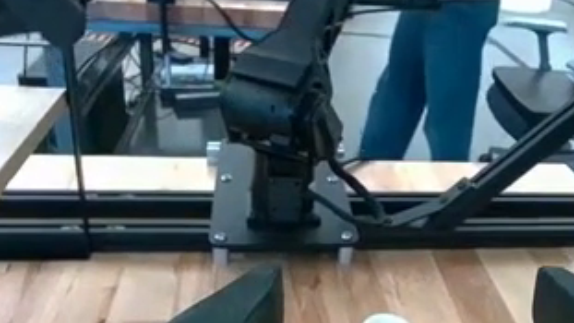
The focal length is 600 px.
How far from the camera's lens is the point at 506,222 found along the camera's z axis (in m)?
0.547

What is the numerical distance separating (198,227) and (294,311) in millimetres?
121

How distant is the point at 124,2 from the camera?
1.427 meters

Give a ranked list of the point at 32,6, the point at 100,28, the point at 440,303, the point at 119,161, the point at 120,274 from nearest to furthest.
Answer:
the point at 32,6 < the point at 440,303 < the point at 120,274 < the point at 119,161 < the point at 100,28

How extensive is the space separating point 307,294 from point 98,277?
0.542ft

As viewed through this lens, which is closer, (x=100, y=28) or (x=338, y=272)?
(x=338, y=272)

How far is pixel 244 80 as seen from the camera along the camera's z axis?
1.580 feet

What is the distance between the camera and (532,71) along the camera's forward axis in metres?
2.373

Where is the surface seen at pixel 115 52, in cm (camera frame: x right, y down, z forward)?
(-59.7, -38.2, 223.4)

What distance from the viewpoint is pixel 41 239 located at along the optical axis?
0.510 meters

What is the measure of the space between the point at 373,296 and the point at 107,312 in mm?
201

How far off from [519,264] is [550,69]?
212.9 cm

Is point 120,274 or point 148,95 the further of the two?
point 148,95

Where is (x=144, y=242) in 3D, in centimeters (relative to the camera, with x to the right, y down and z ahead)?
(-11.8, 6.9, 52.1)

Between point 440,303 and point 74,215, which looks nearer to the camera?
point 440,303

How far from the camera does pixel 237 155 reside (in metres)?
0.640

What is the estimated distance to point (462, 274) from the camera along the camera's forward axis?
19.72 inches

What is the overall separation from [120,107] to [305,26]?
77.18 inches

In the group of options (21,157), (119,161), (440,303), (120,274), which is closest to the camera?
(21,157)

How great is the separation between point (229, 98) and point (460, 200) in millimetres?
217

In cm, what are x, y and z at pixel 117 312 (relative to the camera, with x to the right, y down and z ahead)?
(-12.3, 11.2, 45.3)

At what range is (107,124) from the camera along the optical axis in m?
2.126

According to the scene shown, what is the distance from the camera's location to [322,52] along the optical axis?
48.8cm
